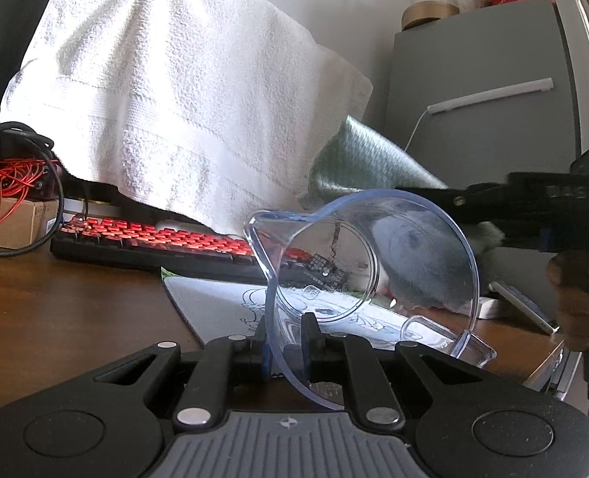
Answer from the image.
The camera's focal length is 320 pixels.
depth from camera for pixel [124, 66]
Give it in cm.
33.2 cm

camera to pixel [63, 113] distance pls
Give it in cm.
29.9 cm

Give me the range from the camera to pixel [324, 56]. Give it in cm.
54.5 cm

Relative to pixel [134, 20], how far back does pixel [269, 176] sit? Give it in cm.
20.6 cm

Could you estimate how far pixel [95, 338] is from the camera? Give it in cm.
12.6 cm

